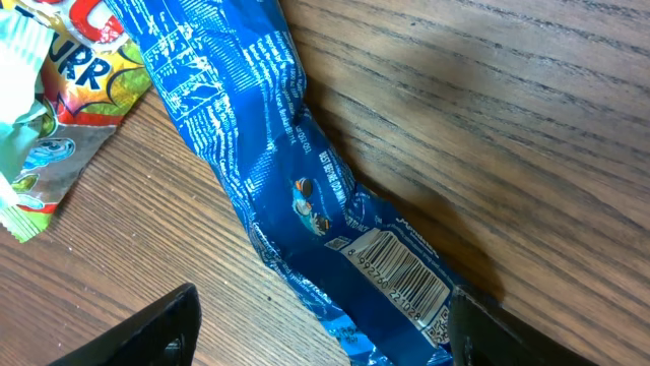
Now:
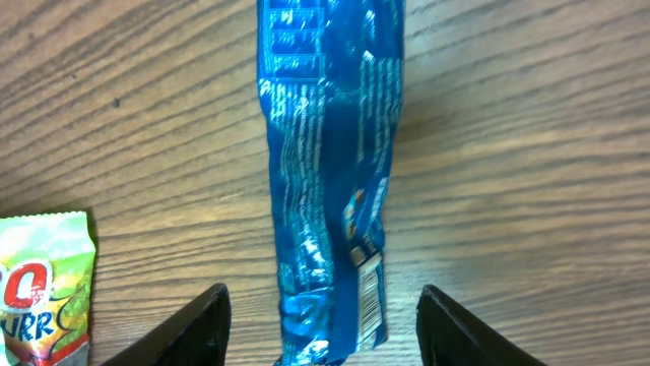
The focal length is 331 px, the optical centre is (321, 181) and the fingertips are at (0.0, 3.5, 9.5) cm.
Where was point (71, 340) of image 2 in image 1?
[106, 112]
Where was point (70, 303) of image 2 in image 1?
[134, 73]
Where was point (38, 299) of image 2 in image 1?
[107, 40]
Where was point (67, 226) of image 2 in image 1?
out of view
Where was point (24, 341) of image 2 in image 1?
[63, 75]
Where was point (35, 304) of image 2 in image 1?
[100, 43]
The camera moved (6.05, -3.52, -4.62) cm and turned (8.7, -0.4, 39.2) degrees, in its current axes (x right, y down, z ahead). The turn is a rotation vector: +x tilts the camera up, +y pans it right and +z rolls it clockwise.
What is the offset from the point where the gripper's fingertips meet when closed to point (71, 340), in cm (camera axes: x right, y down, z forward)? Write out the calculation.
Same point in image 1: (106, 112)
Lens distortion: small
Corrected for the turn = (106, 112) rotated by (-8.7, 0.4, -39.2) degrees = (128, 310)
Shift in x = 128 - 71 = 57 px
Pixels from centre = 128 - 321 = -193 px
Depth = (focal length × move right - pixels from centre × move ahead) / shift = (331 × 6.05 - (-193) × (-4.62)) / 57 = (2002.55 - 891.66) / 57 = 1110.89 / 57 = 19.5 cm
Right of the camera ≈ -15.0 cm
Down from the camera ≈ 9.5 cm
Offset = (right, down, depth) - fingertips = (-15.0, 9.5, 19.5) - (0.0, 3.5, 9.5) = (-15.0, 6.0, 10.0) cm
Would the fingertips close on that exact spot? no
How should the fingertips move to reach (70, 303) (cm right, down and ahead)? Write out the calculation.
Same point in image 1: (134, 73)
Lens distortion: small
Corrected for the turn = (134, 73) rotated by (-8.7, 0.4, -39.2) degrees = (129, 261)
Shift in x = 129 - 70 = 59 px
Pixels from centre = 129 - 321 = -192 px
Depth = (focal length × move right - pixels from centre × move ahead) / shift = (331 × 6.05 - (-192) × (-4.62)) / 59 = (2002.55 - 887.04) / 59 = 1115.51 / 59 = 18.9 cm
Right of the camera ≈ -14.6 cm
Down from the camera ≈ 7.1 cm
Offset = (right, down, depth) - fingertips = (-14.6, 7.1, 18.9) - (0.0, 3.5, 9.5) = (-14.6, 3.6, 9.4) cm
Would the fingertips close on that exact spot? no
